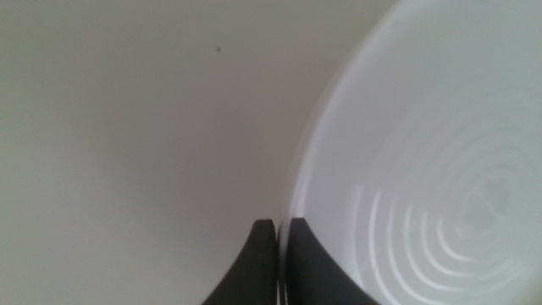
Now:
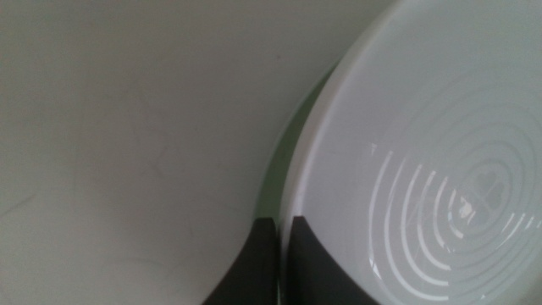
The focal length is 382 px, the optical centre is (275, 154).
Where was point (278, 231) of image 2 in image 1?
on the gripper
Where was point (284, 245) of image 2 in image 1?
on the gripper
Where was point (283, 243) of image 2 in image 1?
on the gripper
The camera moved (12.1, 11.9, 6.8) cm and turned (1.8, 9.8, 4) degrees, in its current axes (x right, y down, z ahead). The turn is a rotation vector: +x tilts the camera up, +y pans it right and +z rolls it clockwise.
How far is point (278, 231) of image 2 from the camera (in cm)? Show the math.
Same point in image 1: it moves with the camera, so can't triangulate
Depth by eye ≈ 11.4 cm
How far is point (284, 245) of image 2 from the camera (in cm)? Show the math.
Same point in image 1: it moves with the camera, so can't triangulate
Depth by eye ≈ 10.7 cm
